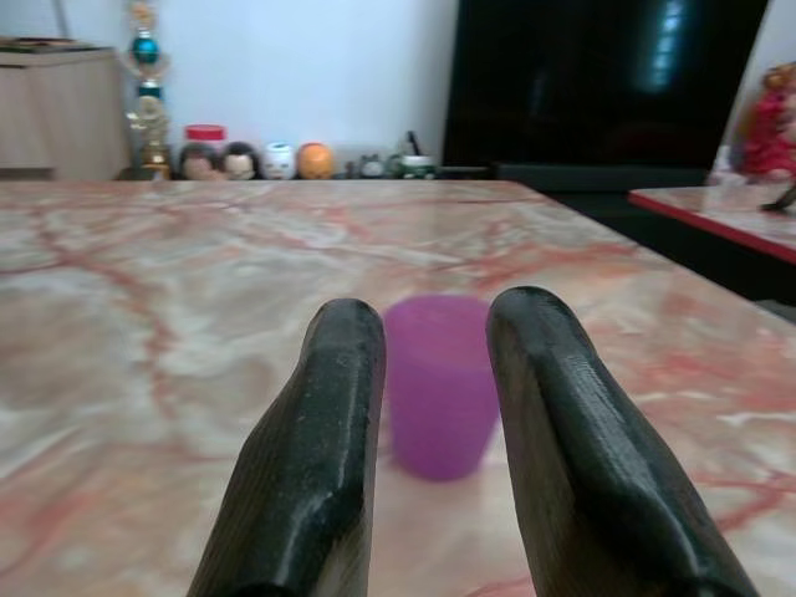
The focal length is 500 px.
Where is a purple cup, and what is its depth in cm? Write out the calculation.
Location: (438, 444)
Endpoints: (432, 296), (450, 479)
Apparent span = √((450 − 432)² + (479 − 296)²) = 184 px
True span ≈ 10.2 cm
Depth = focal length × true span ÷ apparent span = 500 × 10.2 ÷ 184 = 27.7 cm
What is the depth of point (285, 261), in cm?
53.3
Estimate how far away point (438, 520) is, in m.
0.25
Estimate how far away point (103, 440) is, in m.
0.29
